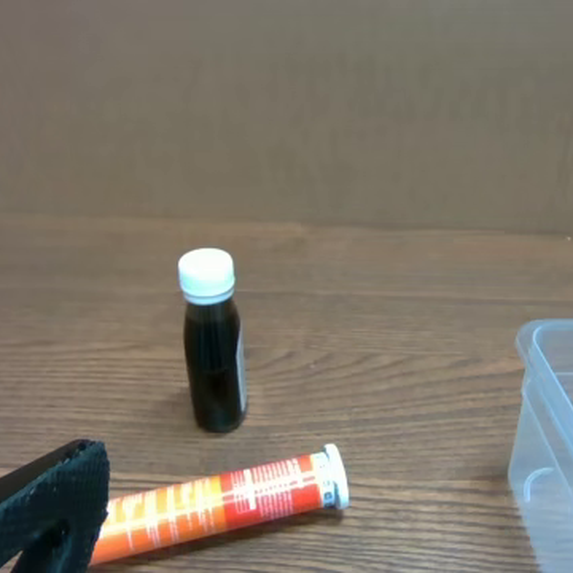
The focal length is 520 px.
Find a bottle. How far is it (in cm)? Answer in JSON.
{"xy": [215, 365], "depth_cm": 29.9}
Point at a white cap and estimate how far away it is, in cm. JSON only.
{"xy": [204, 263], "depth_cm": 28.4}
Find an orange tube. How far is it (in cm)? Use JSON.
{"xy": [183, 511], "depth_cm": 24.8}
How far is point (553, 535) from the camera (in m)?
0.24
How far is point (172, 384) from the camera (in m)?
0.36
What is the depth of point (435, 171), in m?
0.59
